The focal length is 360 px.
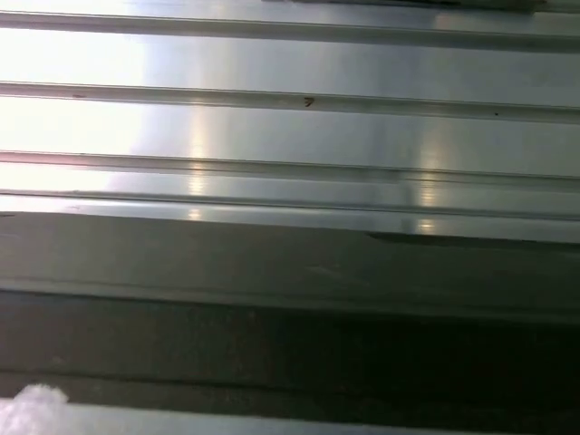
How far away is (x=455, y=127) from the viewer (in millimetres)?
218

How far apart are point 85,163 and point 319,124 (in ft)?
0.47

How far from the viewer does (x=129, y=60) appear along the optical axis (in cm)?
20.7

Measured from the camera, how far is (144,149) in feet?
0.72

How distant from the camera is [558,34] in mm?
208

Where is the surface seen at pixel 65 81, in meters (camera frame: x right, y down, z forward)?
(-0.129, -0.082, 0.205)

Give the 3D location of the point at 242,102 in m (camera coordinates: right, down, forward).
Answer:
(-0.028, -0.073, 0.217)

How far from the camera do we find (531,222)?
223 mm

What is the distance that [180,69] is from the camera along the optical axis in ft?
0.69

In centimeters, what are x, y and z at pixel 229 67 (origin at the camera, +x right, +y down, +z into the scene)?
(-3.5, -9.2, 21.3)

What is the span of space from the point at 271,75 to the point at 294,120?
3.0cm

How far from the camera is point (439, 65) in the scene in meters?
0.21

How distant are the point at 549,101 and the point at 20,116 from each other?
0.32m

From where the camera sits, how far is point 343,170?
0.735 ft

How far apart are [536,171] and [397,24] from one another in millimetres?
124

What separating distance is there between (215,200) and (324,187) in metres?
0.07

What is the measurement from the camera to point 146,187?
22.3 cm

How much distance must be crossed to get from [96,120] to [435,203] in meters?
0.21
